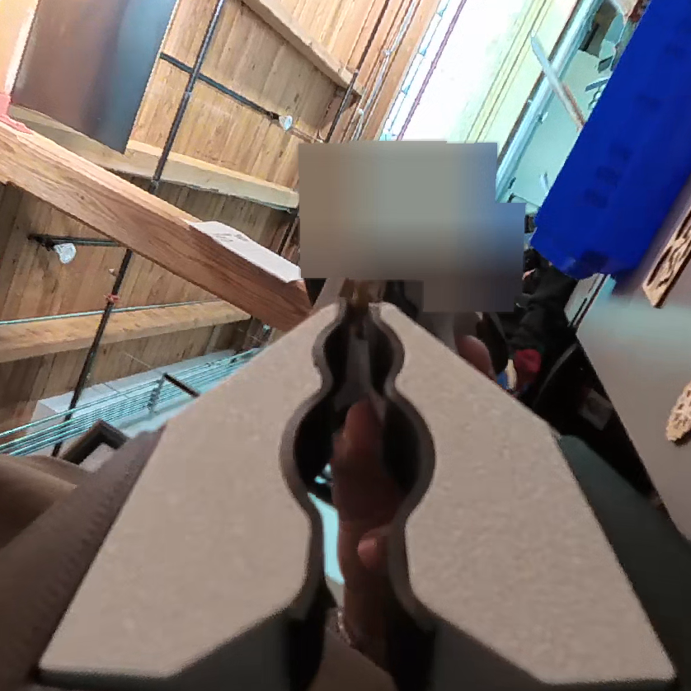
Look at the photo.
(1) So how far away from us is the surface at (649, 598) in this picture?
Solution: 70 mm
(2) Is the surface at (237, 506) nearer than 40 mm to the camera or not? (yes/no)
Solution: No
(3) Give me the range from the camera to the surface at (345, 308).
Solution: 128 mm
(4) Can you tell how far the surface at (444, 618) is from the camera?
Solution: 68 mm
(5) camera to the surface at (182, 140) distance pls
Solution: 4847 mm
